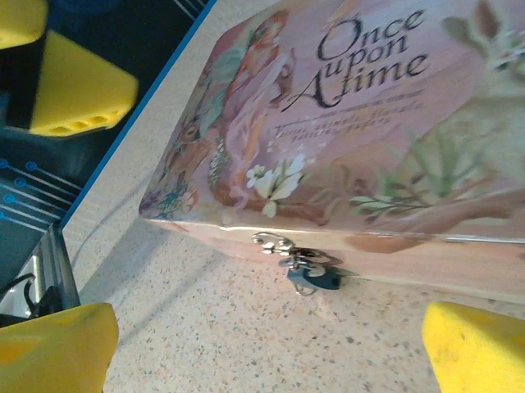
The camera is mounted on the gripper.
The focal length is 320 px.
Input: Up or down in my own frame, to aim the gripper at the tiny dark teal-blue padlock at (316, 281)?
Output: In gripper coordinates, the vertical direction toward the tiny dark teal-blue padlock at (316, 281) is down.
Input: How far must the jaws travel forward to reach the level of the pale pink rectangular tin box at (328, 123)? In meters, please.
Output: It's 0.078 m.
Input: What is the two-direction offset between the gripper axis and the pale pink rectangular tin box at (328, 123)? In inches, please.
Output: Shift 1.1 in to the right and 1.5 in up.
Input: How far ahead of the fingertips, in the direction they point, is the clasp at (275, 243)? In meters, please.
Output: Approximately 0.059 m.
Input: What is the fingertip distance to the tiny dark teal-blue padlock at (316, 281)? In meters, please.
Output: Approximately 0.098 m.
